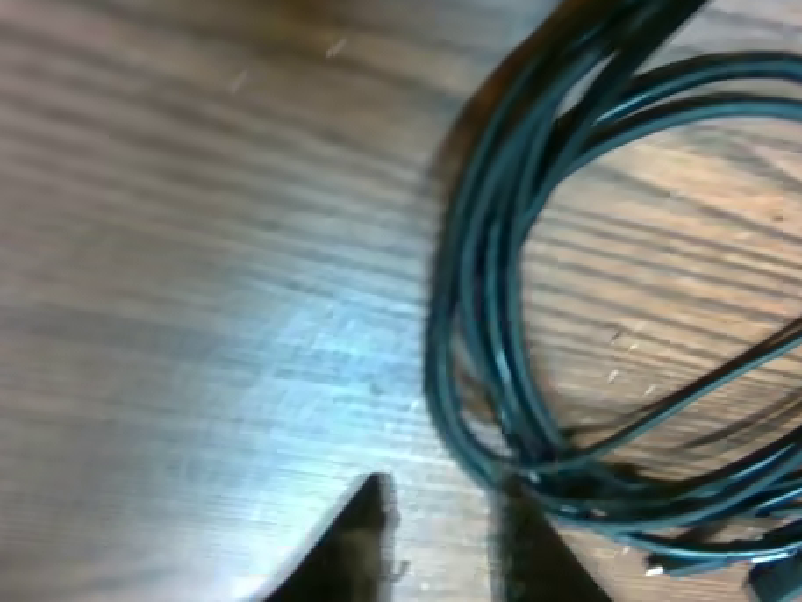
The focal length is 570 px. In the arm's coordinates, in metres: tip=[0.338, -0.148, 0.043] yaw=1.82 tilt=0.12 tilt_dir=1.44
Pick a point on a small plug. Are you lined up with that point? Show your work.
Small plug: pixel (783, 580)
Where the gripper would land: (422, 341)
Offset right in the image ~ 0.128 m
Offset up in the image ~ -0.107 m
Image right, in the arm's axes = (cos(yaw), sin(yaw)) = (cos(1.82), sin(1.82)) = (-0.247, 0.969)
Image up, in the arm's axes = (-sin(yaw), cos(yaw)) = (-0.969, -0.247)
Move = offset right * image right + offset up * image up = 0.128 * (-0.247, 0.969) + (-0.107) * (-0.969, -0.247) = (0.072, 0.150) m
Goal = tip + move = (0.338, -0.148) + (0.072, 0.150) = (0.410, 0.002) m
Distance to move = sqrt(0.072**2 + 0.150**2) = 0.166 m
Lined up (within 0.02 m)? 0.166 >= 0.02, so no
